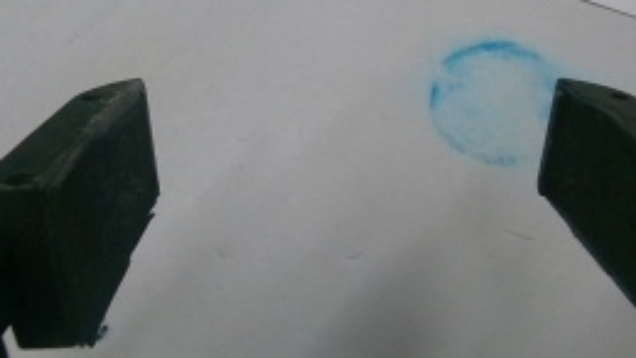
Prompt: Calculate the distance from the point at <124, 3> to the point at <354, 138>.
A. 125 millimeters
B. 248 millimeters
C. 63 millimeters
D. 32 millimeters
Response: A

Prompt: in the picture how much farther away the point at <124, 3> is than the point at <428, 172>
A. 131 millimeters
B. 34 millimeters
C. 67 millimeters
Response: C

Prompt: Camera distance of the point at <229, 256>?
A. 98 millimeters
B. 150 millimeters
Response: B

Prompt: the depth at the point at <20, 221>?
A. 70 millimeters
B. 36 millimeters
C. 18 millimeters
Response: A

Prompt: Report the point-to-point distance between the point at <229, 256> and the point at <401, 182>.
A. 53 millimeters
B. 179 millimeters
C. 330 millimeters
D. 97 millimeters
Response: A

